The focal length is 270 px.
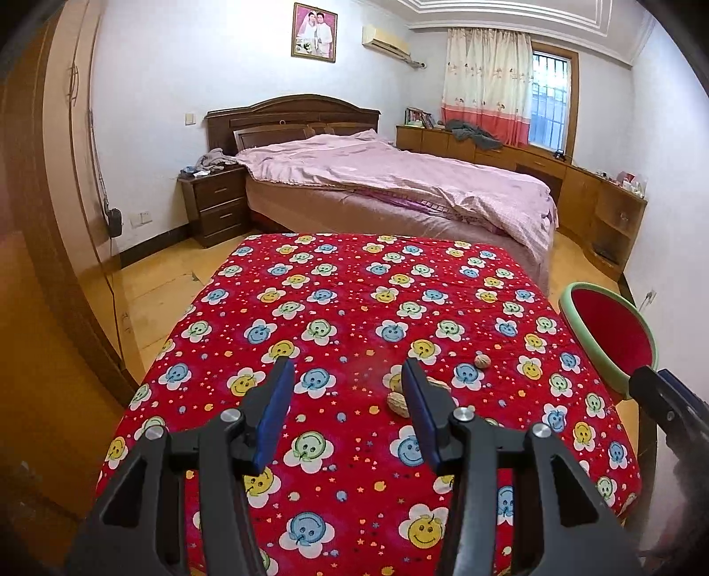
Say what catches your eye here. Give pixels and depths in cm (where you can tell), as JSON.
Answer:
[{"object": "desk", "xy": [355, 284], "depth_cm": 40.2}, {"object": "curtain", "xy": [485, 80], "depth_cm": 234.5}, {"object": "peanut shells", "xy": [399, 403]}, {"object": "red patterned cloth", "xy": [355, 310], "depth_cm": 34.9}, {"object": "wardrobe", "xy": [40, 213]}, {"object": "window", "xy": [550, 95]}]

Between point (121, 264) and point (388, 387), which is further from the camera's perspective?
point (121, 264)

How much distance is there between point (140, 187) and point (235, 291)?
6.017ft

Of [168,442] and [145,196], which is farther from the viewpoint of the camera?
[145,196]

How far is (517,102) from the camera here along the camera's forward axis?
2228 mm

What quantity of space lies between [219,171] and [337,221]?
1023 millimetres

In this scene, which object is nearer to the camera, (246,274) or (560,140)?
(246,274)

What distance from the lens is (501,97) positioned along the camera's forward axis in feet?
7.66

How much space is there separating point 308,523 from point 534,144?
390.8 centimetres

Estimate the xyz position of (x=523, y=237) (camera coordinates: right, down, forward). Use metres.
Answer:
(0.587, -0.189, 0.781)

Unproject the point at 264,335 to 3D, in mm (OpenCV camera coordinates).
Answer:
(-103, 50, 309)

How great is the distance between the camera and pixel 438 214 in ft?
3.28

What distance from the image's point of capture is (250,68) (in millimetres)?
1559

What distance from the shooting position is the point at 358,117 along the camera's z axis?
102.77 inches

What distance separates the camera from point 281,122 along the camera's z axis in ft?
6.61

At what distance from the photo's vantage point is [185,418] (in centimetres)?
20.7

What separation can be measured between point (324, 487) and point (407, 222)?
101.6 cm

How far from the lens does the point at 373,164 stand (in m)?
1.62
